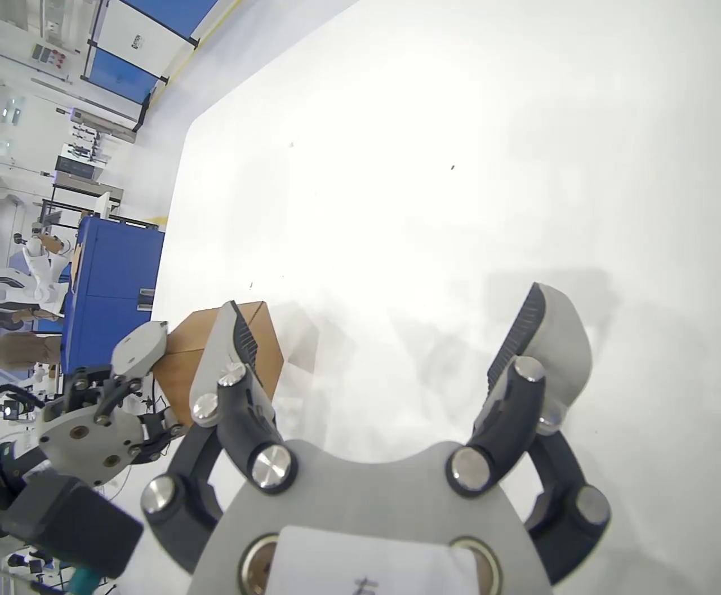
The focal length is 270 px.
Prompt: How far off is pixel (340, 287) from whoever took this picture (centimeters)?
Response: 28 centimeters

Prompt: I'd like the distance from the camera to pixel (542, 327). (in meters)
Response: 0.08 meters

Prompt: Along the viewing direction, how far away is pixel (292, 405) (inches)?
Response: 12 inches

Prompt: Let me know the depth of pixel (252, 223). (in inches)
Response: 16 inches

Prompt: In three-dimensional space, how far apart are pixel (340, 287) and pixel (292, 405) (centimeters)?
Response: 15 centimeters

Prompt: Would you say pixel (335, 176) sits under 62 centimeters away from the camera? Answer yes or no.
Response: yes

